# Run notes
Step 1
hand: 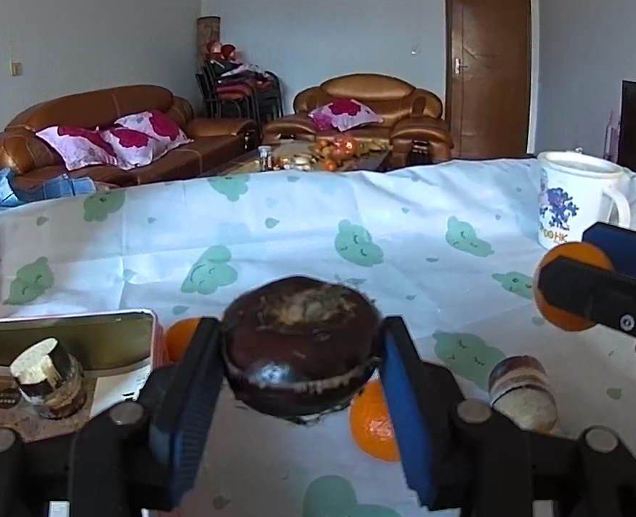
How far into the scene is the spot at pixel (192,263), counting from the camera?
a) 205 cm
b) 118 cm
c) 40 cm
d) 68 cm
c)
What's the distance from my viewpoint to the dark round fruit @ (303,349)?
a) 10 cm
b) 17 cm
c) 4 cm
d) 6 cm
a)
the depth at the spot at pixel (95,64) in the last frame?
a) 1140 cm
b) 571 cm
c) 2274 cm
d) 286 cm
d)
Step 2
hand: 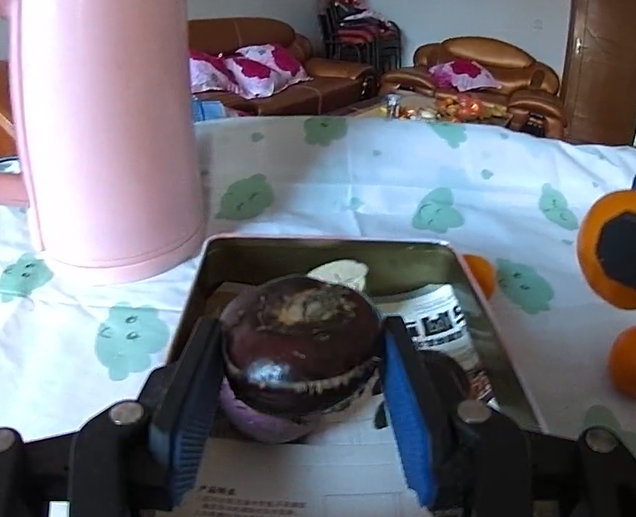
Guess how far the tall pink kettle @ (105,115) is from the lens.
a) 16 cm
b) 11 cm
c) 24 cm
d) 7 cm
c)
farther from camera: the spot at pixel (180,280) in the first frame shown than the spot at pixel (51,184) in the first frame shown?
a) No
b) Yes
a)
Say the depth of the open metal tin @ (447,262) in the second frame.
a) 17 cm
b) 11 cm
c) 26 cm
c)
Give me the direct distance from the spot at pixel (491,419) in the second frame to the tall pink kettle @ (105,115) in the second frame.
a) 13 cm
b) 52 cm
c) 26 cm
c)
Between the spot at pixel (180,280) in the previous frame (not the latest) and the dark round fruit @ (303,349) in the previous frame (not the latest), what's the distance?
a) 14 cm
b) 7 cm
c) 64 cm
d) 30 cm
d)
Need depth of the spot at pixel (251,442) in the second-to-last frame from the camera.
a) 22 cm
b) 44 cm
a)
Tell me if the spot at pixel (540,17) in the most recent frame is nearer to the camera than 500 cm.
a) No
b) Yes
b)
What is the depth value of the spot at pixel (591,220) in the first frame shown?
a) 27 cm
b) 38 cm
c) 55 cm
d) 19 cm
b)
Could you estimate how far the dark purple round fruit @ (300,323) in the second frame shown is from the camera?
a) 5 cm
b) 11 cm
b)
